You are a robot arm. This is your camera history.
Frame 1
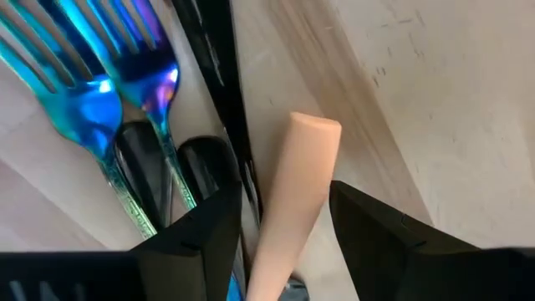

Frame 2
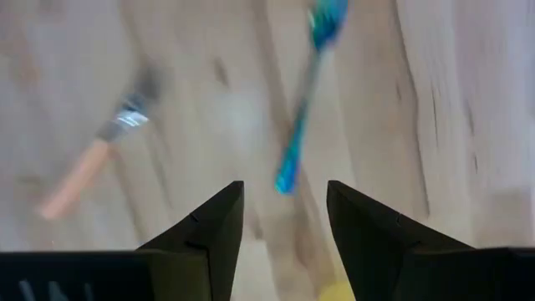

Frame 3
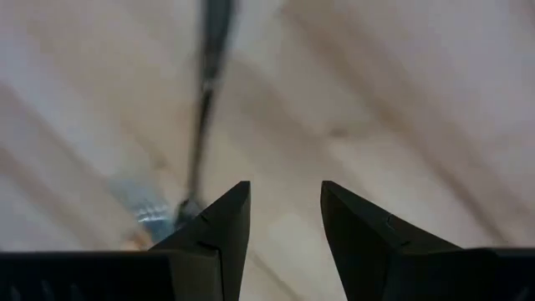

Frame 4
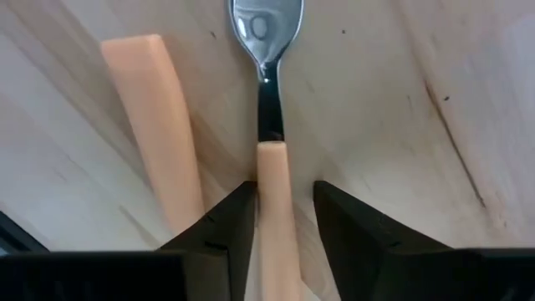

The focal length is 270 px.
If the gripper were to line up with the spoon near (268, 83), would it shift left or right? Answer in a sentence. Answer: The spoon near (268, 83) is positioned to the gripper's left.
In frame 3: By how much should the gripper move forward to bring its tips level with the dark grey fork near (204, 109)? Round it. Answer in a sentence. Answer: Measured along the approach axis, the fingertips are short of the dark grey fork near (204, 109) by 7 centimetres.
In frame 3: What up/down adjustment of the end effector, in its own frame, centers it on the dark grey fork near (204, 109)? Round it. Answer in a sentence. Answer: The TCP, moving up or down in the tool frame to center on the dark grey fork near (204, 109), needs to go 2 centimetres up.
